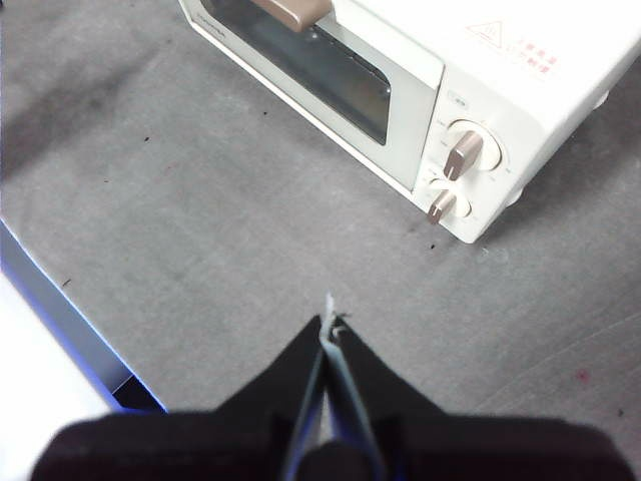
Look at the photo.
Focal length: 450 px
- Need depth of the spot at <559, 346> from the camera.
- roughly 0.373 meters
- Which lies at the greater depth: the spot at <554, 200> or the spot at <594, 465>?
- the spot at <554, 200>
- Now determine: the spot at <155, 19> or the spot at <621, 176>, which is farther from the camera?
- the spot at <155, 19>
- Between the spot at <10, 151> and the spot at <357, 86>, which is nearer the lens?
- the spot at <357, 86>
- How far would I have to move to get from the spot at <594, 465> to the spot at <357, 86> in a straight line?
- roughly 0.305 meters
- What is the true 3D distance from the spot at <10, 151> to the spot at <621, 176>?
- roughly 0.593 meters
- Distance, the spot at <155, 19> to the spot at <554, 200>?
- roughly 0.459 meters
